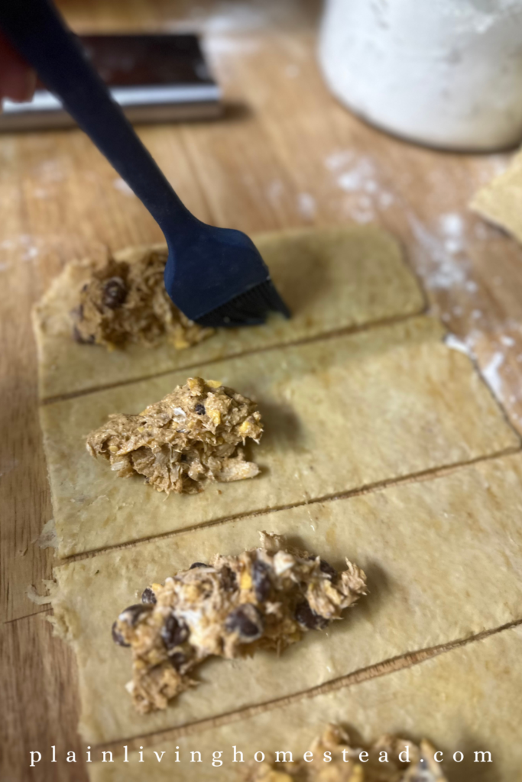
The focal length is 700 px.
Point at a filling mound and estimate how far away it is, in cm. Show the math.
Pixel: (229, 615)
Edge pixels: (133, 652), (356, 565)
Apparent span = √((356 - 133)² + (652 - 565)²) = 239 px
Real span ≈ 7.5 cm
Depth = focal length · real span / apparent span = 700 · 7.5 / 239 = 22.0 cm
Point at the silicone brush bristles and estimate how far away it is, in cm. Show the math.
Pixel: (247, 308)
Edge pixels: (199, 324), (280, 296)
Apparent span = √((280 - 199)² + (324 - 296)²) = 86 px
Real span ≈ 3.3 cm
Depth = focal length · real span / apparent span = 700 · 3.3 / 86 = 26.9 cm
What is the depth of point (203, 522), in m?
0.248
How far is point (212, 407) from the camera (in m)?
0.241
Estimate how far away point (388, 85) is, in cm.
34.0
